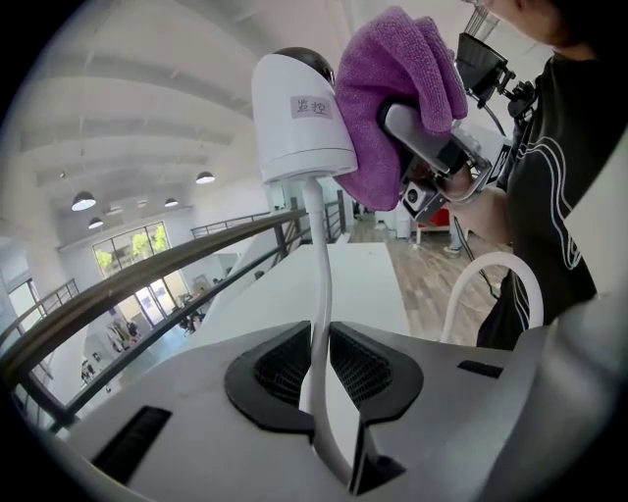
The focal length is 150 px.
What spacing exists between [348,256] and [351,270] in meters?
0.182

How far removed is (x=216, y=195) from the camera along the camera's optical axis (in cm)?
493.0

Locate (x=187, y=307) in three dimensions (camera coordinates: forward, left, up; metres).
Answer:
(0.508, 0.577, -0.252)

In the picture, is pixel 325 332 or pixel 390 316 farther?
pixel 390 316

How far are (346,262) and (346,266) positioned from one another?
49 millimetres

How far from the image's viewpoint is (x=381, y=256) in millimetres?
907

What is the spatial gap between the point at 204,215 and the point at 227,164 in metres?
2.427

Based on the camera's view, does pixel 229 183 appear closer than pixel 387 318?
No

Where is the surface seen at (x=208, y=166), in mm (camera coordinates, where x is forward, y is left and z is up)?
(4356, 4109, 3181)

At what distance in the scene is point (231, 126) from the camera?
125.87 inches

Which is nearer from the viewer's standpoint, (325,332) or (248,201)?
(325,332)

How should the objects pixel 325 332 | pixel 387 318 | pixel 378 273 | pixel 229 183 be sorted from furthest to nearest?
pixel 229 183
pixel 378 273
pixel 387 318
pixel 325 332

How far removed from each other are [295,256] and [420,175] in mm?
997

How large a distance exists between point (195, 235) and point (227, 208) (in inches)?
82.91

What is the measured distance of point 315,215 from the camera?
11.7 cm

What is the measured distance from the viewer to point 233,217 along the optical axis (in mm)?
5266

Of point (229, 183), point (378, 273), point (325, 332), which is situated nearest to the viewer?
point (325, 332)

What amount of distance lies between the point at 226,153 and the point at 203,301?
5805 mm

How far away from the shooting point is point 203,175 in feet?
10.989

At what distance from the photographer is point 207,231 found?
17.893 ft

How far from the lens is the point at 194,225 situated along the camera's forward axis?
5529mm

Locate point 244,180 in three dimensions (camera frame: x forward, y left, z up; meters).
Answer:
(4.653, 2.598, 2.483)

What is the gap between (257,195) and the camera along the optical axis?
4.861 meters
